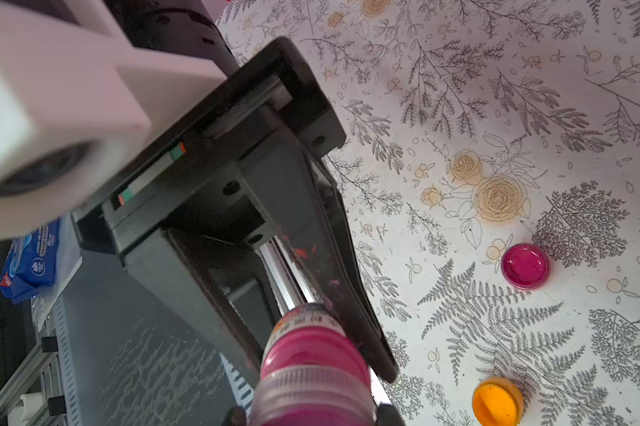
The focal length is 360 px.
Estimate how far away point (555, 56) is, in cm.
28.8
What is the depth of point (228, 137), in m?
0.11
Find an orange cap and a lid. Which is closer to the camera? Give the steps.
Orange cap: pixel (497, 401), depth ~ 27.8 cm
Lid: pixel (310, 424), depth ~ 8.4 cm
Compare the depths: 8.4 < 27.8
Closer: lid
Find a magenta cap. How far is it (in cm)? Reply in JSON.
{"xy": [526, 262], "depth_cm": 27.0}
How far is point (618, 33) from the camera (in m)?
0.27
